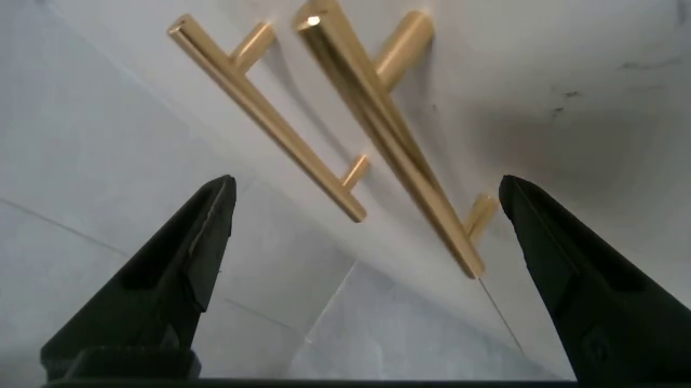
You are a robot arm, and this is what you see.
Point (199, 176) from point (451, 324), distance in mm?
541mm
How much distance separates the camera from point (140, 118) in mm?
468mm
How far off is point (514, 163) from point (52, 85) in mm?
482mm
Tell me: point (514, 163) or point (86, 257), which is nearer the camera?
point (514, 163)
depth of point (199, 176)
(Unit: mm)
549mm
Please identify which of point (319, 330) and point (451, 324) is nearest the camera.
point (451, 324)
